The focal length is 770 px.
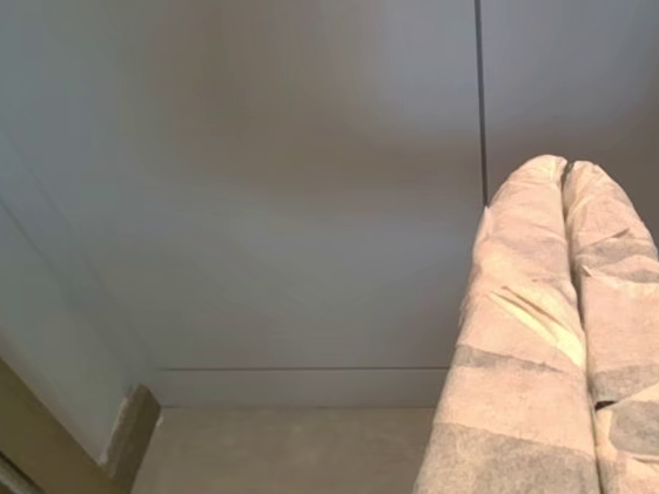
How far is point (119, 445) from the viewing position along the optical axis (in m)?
1.100

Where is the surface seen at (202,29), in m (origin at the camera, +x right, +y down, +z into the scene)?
(-0.102, -0.180, 0.666)

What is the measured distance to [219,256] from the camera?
35.41 inches

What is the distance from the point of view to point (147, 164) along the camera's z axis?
0.797m

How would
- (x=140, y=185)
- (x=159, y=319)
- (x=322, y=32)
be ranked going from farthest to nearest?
(x=159, y=319)
(x=140, y=185)
(x=322, y=32)

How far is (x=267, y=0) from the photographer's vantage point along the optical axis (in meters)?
0.635

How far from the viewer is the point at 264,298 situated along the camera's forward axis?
95.8 cm

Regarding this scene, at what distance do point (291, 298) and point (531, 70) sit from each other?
43.0cm

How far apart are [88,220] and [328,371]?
14.82 inches

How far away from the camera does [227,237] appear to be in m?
0.875

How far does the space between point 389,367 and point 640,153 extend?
488 mm

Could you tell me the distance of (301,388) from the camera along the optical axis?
112.4cm

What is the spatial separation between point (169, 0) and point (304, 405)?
0.674 m

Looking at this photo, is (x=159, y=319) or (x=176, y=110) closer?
(x=176, y=110)

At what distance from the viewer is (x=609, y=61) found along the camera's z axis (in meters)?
0.627

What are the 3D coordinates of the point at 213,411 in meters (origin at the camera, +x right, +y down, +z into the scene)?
(-0.165, 0.239, 1.191)

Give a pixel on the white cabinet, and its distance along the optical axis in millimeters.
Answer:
[270,92], 709 millimeters

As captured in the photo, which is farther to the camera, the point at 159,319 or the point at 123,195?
the point at 159,319
